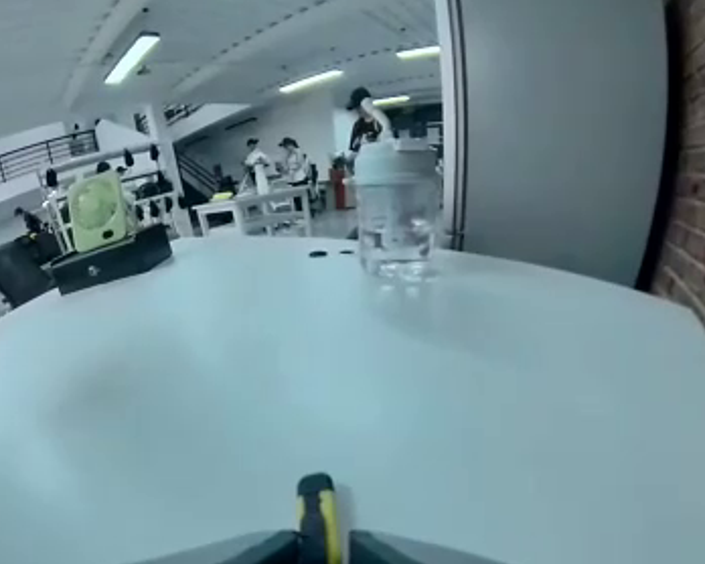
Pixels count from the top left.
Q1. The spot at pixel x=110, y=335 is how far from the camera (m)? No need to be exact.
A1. 0.29 m

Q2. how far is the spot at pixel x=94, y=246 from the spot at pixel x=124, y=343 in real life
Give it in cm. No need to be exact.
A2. 46 cm

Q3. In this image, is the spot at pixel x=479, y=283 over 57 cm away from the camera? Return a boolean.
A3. false

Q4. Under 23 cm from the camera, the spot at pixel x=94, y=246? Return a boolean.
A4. false

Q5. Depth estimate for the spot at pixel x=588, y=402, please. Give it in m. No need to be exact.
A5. 0.16 m

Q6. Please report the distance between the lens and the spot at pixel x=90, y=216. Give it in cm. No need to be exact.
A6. 57 cm

